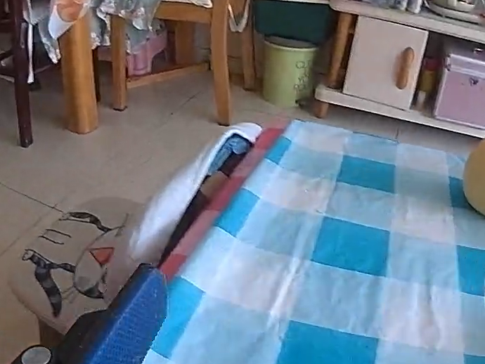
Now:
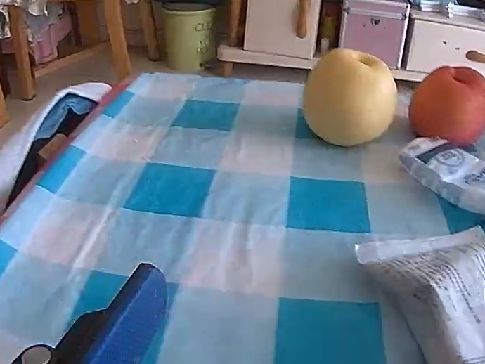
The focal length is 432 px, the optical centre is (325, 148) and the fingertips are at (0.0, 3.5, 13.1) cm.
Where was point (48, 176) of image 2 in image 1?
[225, 217]
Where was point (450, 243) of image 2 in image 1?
out of view
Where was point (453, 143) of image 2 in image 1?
out of view
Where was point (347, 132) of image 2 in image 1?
out of view
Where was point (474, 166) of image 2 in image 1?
out of view
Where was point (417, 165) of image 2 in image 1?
out of view
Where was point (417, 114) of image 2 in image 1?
out of view
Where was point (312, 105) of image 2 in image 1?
[474, 181]
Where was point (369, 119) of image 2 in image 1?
out of view
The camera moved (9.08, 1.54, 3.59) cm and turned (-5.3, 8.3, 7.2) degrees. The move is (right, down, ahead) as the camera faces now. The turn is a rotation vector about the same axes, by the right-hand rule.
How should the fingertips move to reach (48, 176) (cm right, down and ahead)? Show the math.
Same point in image 1: (225, 217)
Lens distortion: too large to triangulate
Depth ≈ 27.4 cm
Right of the camera ≈ -20.7 cm
Down from the camera ≈ 2.1 cm
Offset = (right, down, depth) - fingertips = (-20.7, 2.1, 27.4) - (0.0, 3.5, 13.1) = (-20.7, -1.4, 14.3) cm
Is that point where the fingertips would close? no
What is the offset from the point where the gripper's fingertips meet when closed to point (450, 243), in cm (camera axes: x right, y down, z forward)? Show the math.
Same point in image 1: out of view, so can't triangulate
Depth ≈ 26.3 cm
Right of the camera ≈ 8.0 cm
Down from the camera ≈ 6.1 cm
Offset = (right, down, depth) - fingertips = (8.0, 6.1, 26.3) - (0.0, 3.5, 13.1) = (8.0, 2.6, 13.2) cm
Is that point where the fingertips would close? no
